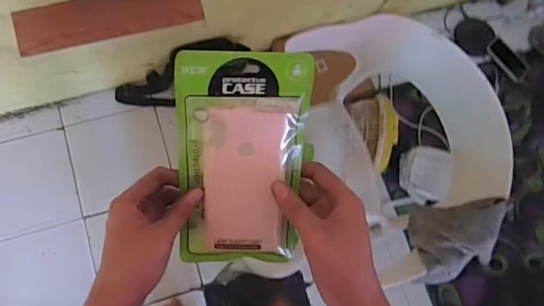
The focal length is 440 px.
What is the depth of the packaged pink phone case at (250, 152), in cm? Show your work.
Opposite edges: (241, 51), (241, 258)
Physical size ≈ 18.5 cm
Size in pixels = 258 - 51 = 207 px
Depth = focal length · physical size / size in pixels = 440 · 18.5 / 207 = 39.3 cm
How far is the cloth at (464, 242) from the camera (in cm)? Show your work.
Opposite edges: (407, 227), (501, 227)
Physical size ≈ 16.2 cm
Size in pixels = 501 - 407 = 94 px
Depth = focal length · physical size / size in pixels = 440 · 16.2 / 94 = 75.8 cm
